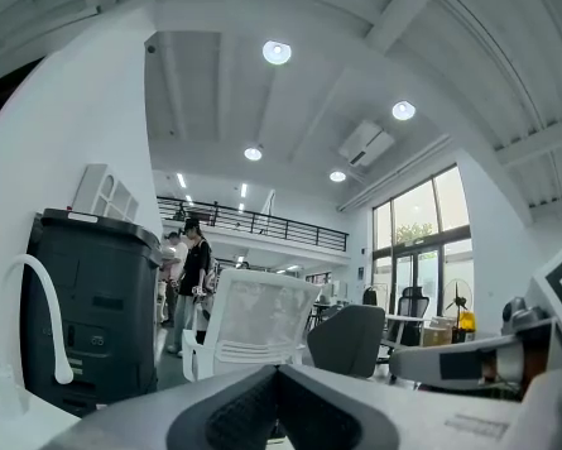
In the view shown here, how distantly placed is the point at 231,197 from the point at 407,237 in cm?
543.0

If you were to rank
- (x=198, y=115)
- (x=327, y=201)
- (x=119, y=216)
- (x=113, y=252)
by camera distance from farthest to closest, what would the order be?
(x=327, y=201) → (x=198, y=115) → (x=119, y=216) → (x=113, y=252)

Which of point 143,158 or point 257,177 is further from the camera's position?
point 257,177

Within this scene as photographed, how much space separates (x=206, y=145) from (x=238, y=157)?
107.4 cm

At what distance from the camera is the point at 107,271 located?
0.549 m

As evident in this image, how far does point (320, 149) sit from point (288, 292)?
5.711 metres

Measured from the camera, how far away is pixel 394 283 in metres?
4.294

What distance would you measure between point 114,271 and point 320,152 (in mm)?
5988

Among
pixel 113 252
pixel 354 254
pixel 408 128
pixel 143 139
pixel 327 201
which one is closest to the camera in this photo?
pixel 113 252

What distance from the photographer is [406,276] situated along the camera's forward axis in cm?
411.0

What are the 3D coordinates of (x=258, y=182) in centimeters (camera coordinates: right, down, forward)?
(-72.9, -139.7, 626.4)

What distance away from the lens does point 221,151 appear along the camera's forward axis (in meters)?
5.903

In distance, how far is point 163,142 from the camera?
5473 millimetres

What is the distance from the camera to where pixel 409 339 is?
1448 millimetres

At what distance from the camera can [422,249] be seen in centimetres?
388.2

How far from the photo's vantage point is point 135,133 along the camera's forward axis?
227.8 cm

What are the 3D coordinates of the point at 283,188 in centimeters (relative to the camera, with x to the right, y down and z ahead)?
(8.8, -120.6, 642.6)

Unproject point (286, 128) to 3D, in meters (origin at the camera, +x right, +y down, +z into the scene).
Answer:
(0.159, -2.740, 5.288)

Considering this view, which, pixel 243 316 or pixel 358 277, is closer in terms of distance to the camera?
pixel 243 316

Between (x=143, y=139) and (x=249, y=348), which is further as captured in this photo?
(x=143, y=139)

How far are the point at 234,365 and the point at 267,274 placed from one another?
38.8 centimetres

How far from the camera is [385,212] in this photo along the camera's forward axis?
18.079 ft

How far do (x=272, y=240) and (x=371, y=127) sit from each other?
4153 millimetres
